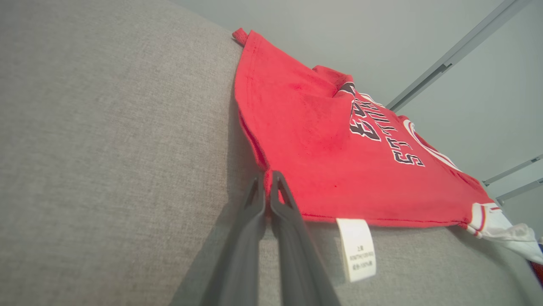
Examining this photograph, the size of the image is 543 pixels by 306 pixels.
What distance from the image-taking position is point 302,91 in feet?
0.749

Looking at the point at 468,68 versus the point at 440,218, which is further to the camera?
the point at 468,68

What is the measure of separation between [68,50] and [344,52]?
60.0 cm

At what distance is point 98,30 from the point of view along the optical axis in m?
0.168

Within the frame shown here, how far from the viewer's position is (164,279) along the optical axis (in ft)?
0.308

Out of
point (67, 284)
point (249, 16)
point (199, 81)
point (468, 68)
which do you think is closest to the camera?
point (67, 284)

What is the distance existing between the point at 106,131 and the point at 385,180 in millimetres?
218

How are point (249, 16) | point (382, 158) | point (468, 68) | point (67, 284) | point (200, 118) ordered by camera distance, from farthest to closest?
point (468, 68), point (249, 16), point (382, 158), point (200, 118), point (67, 284)

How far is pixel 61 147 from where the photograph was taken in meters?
0.105

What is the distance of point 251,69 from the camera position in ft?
0.698

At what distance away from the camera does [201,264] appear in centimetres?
10.4

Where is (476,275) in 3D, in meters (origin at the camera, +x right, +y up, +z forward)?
(0.227, -0.140, 0.215)

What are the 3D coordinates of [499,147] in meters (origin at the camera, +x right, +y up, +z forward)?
(1.008, 0.000, 0.867)

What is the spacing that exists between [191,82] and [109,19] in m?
0.099

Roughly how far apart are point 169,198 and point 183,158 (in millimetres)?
27

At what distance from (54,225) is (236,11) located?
54.6cm

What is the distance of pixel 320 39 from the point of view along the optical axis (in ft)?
1.821

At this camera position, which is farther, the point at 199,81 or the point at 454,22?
the point at 454,22

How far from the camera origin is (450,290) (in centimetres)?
18.1

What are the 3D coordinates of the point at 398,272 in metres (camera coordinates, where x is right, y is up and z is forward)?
(0.103, -0.099, 0.163)

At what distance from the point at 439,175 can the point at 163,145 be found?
32.8cm

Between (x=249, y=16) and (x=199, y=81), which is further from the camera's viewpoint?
(x=249, y=16)

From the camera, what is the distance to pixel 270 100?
18.7cm
